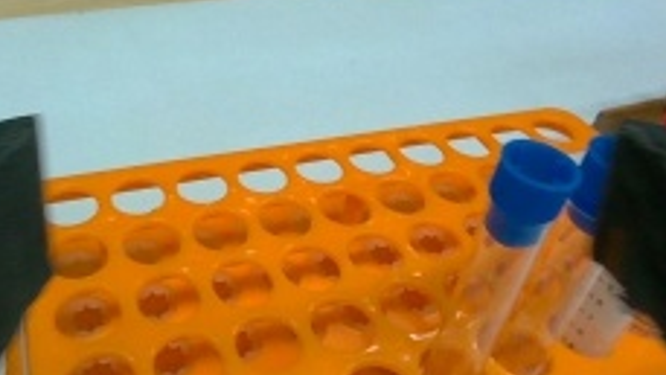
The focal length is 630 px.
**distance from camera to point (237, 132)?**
32.8 centimeters.

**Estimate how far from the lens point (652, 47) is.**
48.6 centimeters.

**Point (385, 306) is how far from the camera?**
19.8 centimeters.

